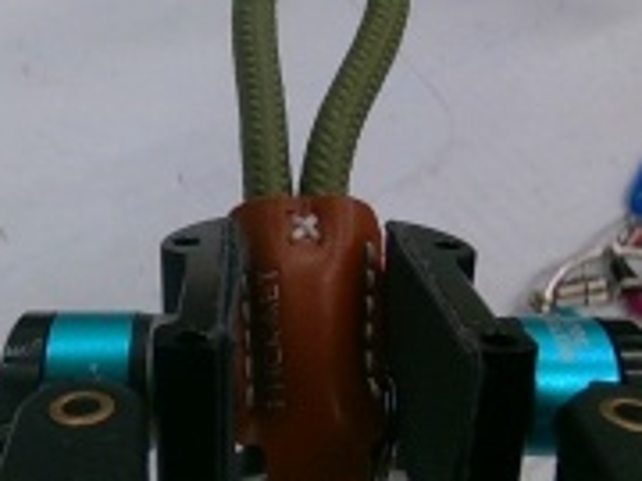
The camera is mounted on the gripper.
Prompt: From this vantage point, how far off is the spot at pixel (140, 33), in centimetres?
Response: around 30.3 cm

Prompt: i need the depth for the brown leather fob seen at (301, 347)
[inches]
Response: around 3.8 in

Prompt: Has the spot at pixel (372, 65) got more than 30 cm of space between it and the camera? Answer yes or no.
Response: no

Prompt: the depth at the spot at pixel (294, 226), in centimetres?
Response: around 10.4 cm

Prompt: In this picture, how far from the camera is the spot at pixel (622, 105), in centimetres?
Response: around 38.3 cm

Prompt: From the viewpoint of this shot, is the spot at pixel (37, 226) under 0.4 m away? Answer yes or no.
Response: yes

